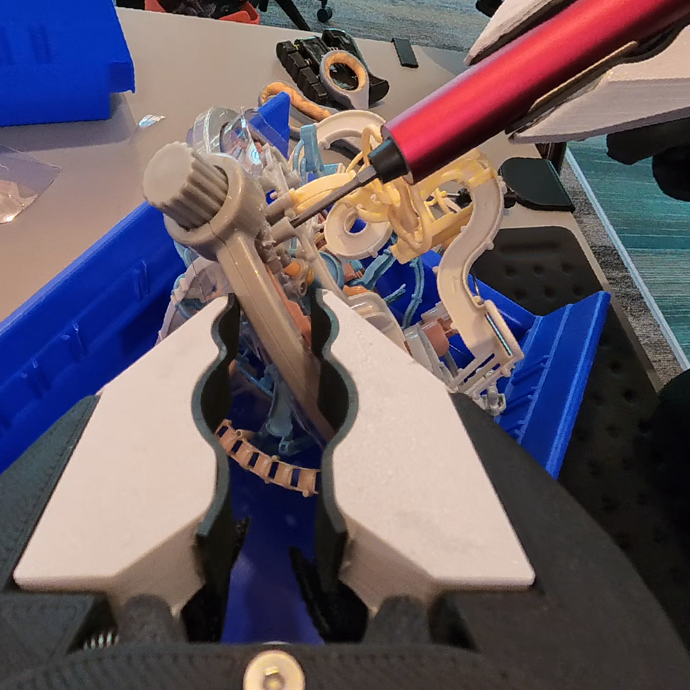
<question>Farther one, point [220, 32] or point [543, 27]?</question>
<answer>Point [220, 32]</answer>
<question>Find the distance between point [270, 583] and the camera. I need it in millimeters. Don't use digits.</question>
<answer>Two hundred forty-five millimetres</answer>
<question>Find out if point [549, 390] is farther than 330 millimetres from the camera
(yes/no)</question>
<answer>No</answer>
